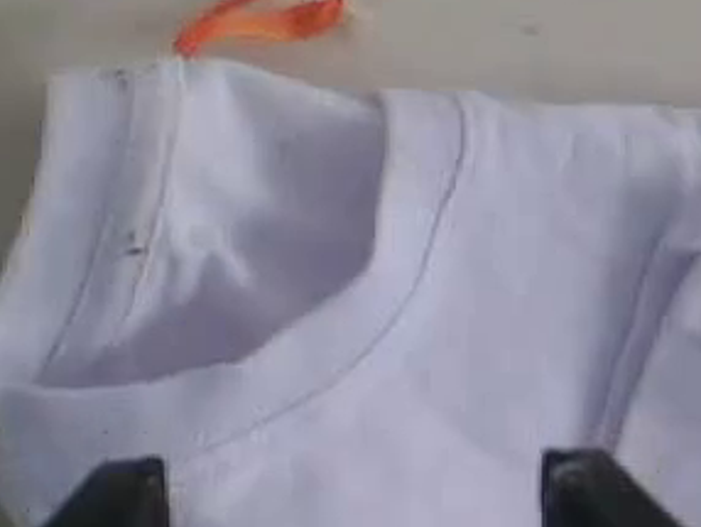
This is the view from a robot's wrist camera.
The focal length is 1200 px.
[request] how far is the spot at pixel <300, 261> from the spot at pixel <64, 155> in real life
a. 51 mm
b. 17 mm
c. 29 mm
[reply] a
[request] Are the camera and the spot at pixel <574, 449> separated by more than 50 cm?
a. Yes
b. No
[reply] b
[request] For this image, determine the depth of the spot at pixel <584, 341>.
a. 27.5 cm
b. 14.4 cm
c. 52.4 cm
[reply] a
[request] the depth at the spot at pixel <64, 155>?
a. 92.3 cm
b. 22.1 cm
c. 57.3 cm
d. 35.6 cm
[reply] b
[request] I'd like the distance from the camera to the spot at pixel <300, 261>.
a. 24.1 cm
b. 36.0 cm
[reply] a
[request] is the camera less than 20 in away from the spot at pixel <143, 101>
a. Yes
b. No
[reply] a
